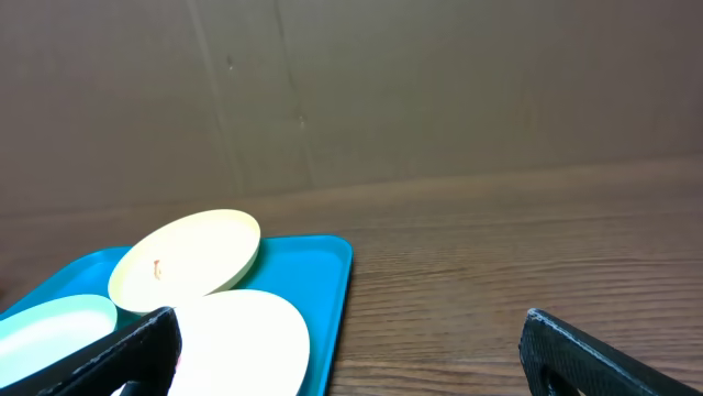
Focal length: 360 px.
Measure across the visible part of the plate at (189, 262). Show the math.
Physical span ≈ 18.1 cm
Edge pixels: (108, 286), (259, 235)
Span in pixels = sqrt((259 - 108)^2 + (286 - 235)^2) = 159 px
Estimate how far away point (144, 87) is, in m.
0.61
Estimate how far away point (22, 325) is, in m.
0.39
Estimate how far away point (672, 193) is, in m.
0.45
